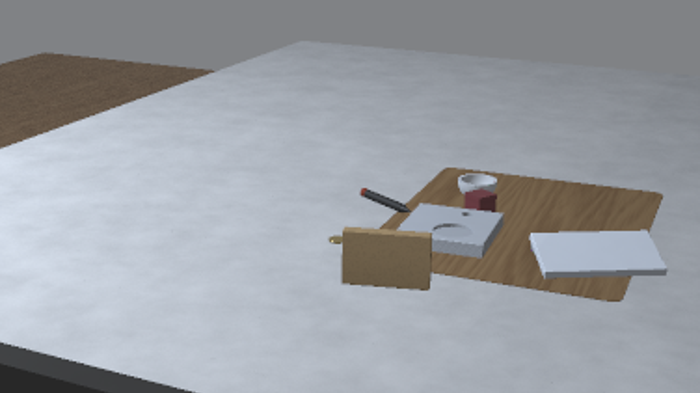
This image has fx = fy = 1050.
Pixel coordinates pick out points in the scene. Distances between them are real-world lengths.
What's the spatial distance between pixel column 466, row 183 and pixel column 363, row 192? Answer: 5.4 inches
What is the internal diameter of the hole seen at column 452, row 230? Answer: 1.9 inches
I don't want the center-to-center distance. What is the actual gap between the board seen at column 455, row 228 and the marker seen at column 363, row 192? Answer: 0.4 inches
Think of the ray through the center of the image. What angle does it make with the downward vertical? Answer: 71°
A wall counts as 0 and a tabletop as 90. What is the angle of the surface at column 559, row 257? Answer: 74°
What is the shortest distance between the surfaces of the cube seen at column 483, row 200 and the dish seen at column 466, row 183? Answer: 1.7 inches
